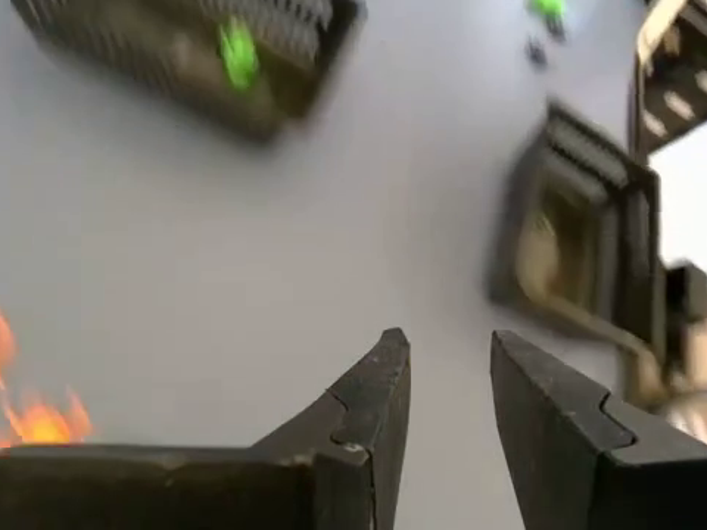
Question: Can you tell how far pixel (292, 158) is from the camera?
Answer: 29.8 cm

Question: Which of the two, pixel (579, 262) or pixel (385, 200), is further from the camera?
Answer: Pixel (579, 262)

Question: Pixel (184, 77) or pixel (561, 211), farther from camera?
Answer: Pixel (561, 211)

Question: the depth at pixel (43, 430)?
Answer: 20.9 cm

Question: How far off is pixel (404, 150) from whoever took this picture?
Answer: 33.5 cm

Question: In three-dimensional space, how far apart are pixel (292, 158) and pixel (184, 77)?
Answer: 7.5 cm

